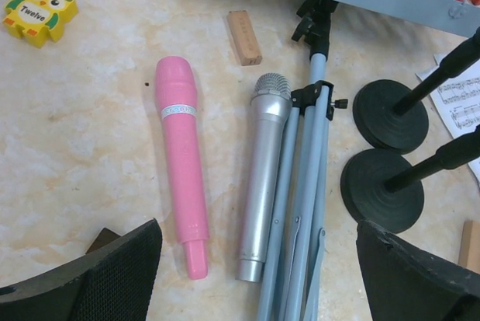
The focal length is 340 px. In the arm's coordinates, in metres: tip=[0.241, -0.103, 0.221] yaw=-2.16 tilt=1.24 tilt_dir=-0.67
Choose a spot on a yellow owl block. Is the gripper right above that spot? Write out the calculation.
Yellow owl block: pixel (35, 20)
Where the gripper would land: (211, 276)
Error right in the image ~ -0.209 m
Error up in the image ~ 0.259 m
Image right, in the arm's axes = (cos(yaw), sin(yaw)) = (cos(-2.16), sin(-2.16)) = (-0.556, -0.831)
Image up, in the arm's axes = (-sin(yaw), cos(yaw)) = (0.831, -0.556)
Move = error right * image right + error up * image up = -0.209 * (-0.556, -0.831) + 0.259 * (0.831, -0.556) = (0.331, 0.030) m
Target = tip + move = (0.241, -0.103) + (0.331, 0.030) = (0.572, -0.073) m
Distance to move = sqrt(0.331**2 + 0.030**2) = 0.332 m
Lined up (within 0.02 m)? 0.332 >= 0.02, so no
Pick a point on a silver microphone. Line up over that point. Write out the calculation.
Silver microphone: pixel (271, 98)
Where the gripper would land: (211, 276)
Error right in the image ~ 0.049 m
Error up in the image ~ 0.187 m
Image right, in the arm's axes = (cos(yaw), sin(yaw)) = (cos(-2.16), sin(-2.16)) = (-0.556, -0.831)
Image up, in the arm's axes = (-sin(yaw), cos(yaw)) = (0.831, -0.556)
Move = error right * image right + error up * image up = 0.049 * (-0.556, -0.831) + 0.187 * (0.831, -0.556) = (0.128, -0.145) m
Target = tip + move = (0.241, -0.103) + (0.128, -0.145) = (0.369, -0.248) m
Distance to move = sqrt(0.128**2 + (-0.145)**2) = 0.193 m
Lined up before moving (within 0.02 m)? 0.193 >= 0.02, so no
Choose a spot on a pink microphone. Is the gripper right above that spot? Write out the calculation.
Pink microphone: pixel (174, 77)
Where the gripper would land: (211, 276)
Error right in the image ~ -0.055 m
Error up in the image ~ 0.195 m
Image right, in the arm's axes = (cos(yaw), sin(yaw)) = (cos(-2.16), sin(-2.16)) = (-0.556, -0.831)
Image up, in the arm's axes = (-sin(yaw), cos(yaw)) = (0.831, -0.556)
Move = error right * image right + error up * image up = -0.055 * (-0.556, -0.831) + 0.195 * (0.831, -0.556) = (0.193, -0.063) m
Target = tip + move = (0.241, -0.103) + (0.193, -0.063) = (0.434, -0.166) m
Distance to move = sqrt(0.193**2 + (-0.063)**2) = 0.203 m
Lined up (within 0.02 m)? 0.203 >= 0.02, so no
